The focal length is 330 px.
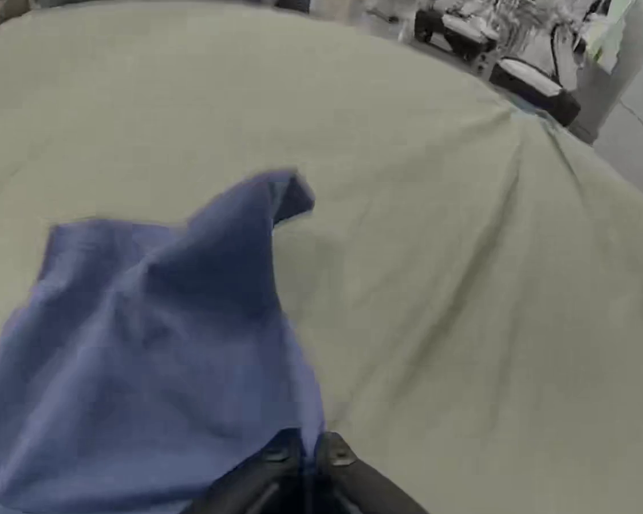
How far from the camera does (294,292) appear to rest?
17.1cm

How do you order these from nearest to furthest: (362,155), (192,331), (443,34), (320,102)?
(192,331) → (362,155) → (320,102) → (443,34)

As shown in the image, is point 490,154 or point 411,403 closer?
point 411,403

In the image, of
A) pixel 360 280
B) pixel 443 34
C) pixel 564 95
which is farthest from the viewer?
pixel 443 34

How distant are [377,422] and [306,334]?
55mm

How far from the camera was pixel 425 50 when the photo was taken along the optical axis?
2.420m

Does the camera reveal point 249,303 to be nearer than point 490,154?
Yes

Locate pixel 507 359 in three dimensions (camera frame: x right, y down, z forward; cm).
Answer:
(11.5, 6.0, 17.3)

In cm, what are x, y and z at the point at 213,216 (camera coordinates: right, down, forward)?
(-4.4, -1.7, 12.9)

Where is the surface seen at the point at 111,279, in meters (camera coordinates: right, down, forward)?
(-0.100, 0.009, 0.135)

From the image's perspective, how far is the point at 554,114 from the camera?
1822mm

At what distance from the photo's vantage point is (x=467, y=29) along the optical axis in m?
2.406

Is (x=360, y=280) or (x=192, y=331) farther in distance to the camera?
(x=360, y=280)

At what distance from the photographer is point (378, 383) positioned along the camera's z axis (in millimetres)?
150

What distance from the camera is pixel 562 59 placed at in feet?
5.517

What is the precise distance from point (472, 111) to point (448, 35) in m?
2.959

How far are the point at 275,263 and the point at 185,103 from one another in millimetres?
193

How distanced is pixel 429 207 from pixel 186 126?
20.3 cm

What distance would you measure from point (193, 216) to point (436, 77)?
0.458 m

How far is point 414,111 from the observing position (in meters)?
0.341

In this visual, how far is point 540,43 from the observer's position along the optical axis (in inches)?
79.62

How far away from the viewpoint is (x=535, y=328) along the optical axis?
192mm

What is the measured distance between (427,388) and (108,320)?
0.513ft
